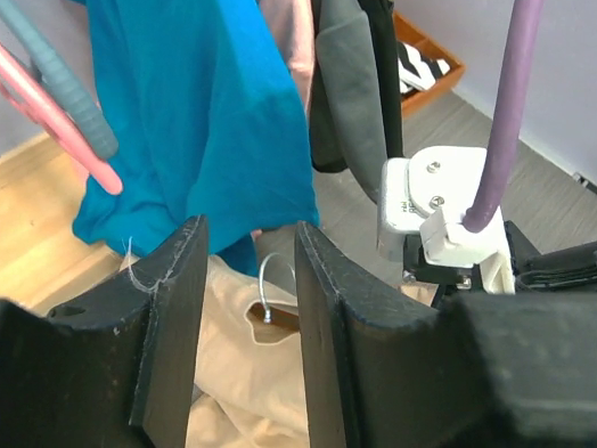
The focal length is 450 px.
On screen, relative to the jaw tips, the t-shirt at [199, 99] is higher.
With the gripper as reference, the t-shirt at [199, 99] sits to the left.
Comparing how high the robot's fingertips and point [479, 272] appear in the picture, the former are higher.
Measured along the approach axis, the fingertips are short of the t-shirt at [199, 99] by 20.1 centimetres.
